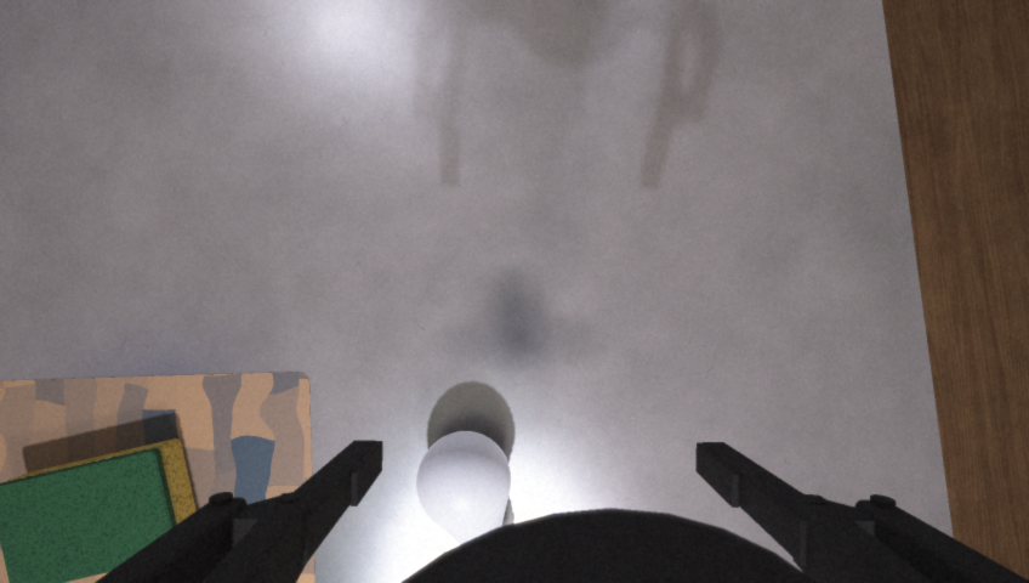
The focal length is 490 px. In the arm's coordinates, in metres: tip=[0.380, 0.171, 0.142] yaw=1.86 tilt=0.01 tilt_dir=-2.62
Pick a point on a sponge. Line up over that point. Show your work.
Sponge: at (91, 513)
Going straight down, the gripper lands at: (525, 375)
Error right in the image ≈ -0.254 m
Error up in the image ≈ -0.079 m
Image right, in the arm's axes = (cos(yaw), sin(yaw)) = (cos(1.86), sin(1.86)) = (-0.285, 0.958)
Image up, in the arm's axes = (-sin(yaw), cos(yaw)) = (-0.958, -0.285)
Move = error right × image right + error up × image up = -0.254 × (-0.285, 0.958) + (-0.079) × (-0.958, -0.285) = (0.148, -0.221) m
Goal = tip + move = (0.380, 0.171) + (0.148, -0.221) = (0.528, -0.050) m
Distance to move = √(0.148² + (-0.221)²) = 0.266 m
Lined up before moving (within 0.02 m)? 0.266 ≥ 0.02, so no
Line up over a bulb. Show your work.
Bulb: at (464, 485)
Going straight down, the gripper lands at: (525, 375)
Error right in the image ≈ -0.034 m
Error up in the image ≈ -0.049 m
Image right, in the arm's axes = (cos(yaw), sin(yaw)) = (cos(1.86), sin(1.86)) = (-0.285, 0.958)
Image up, in the arm's axes = (-sin(yaw), cos(yaw)) = (-0.958, -0.285)
Move = error right × image right + error up × image up = -0.034 × (-0.285, 0.958) + (-0.049) × (-0.958, -0.285) = (0.057, -0.019) m
Goal = tip + move = (0.380, 0.171) + (0.057, -0.019) = (0.437, 0.152) m
Distance to move = √(0.057² + (-0.019)²) = 0.060 m
Lined up before moving (within 0.02 m)? 0.060 ≥ 0.02, so no
